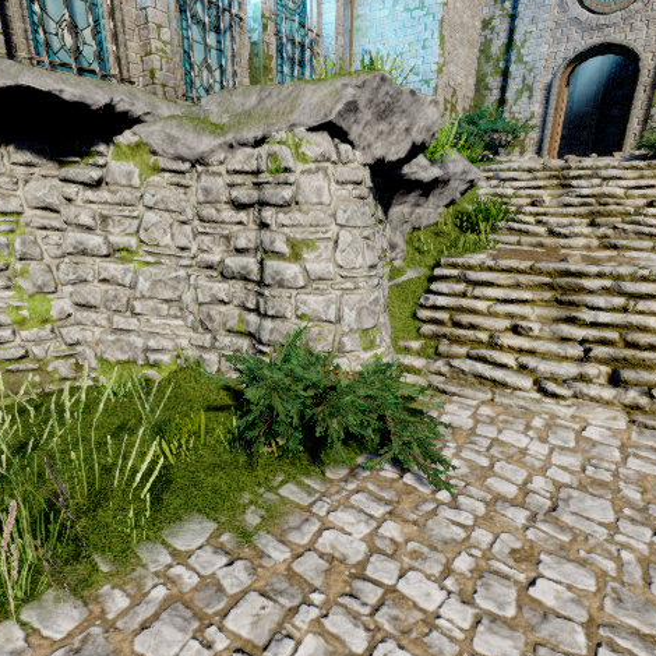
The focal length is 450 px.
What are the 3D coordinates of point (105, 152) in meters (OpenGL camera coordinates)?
(-3.16, 2.44, -6.50)

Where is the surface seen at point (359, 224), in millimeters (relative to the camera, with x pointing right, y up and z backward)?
(397, 1317, -5958)

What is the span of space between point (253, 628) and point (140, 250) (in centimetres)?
547

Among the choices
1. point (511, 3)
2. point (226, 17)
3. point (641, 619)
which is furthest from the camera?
point (511, 3)

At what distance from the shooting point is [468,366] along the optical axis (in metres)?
6.59

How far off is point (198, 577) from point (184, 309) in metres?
4.27

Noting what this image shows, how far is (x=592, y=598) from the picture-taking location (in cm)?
335

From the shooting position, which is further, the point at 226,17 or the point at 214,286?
the point at 226,17

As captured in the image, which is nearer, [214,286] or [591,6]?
[214,286]

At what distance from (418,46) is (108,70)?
846 cm

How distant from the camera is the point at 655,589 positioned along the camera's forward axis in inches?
137

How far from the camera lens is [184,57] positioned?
996 centimetres

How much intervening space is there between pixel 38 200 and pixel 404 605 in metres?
6.89

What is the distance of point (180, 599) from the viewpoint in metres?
3.01

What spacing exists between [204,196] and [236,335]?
2.01 metres

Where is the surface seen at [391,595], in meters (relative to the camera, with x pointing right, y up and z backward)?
(0.48, -2.03, -3.21)

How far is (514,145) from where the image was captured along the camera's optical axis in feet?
45.0

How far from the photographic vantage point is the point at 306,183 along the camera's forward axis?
226 inches

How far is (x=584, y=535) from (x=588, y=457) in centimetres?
136

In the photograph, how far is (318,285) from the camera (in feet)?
18.7

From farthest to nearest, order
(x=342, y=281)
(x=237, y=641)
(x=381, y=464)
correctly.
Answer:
(x=342, y=281) → (x=381, y=464) → (x=237, y=641)

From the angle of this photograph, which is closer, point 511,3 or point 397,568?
point 397,568

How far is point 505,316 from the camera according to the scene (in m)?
7.43
